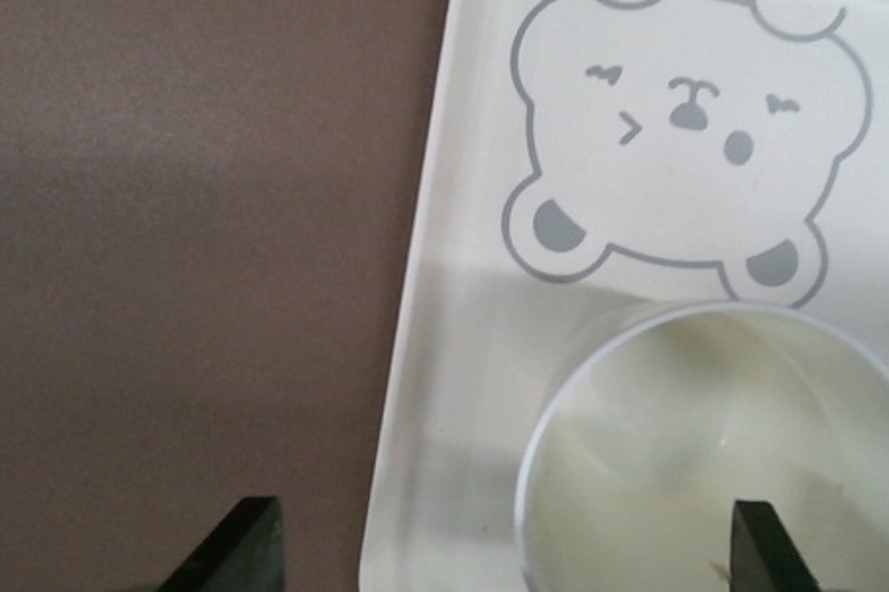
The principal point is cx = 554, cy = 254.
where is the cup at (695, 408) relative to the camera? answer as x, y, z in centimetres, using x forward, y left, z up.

21.7, -4.0, -4.4

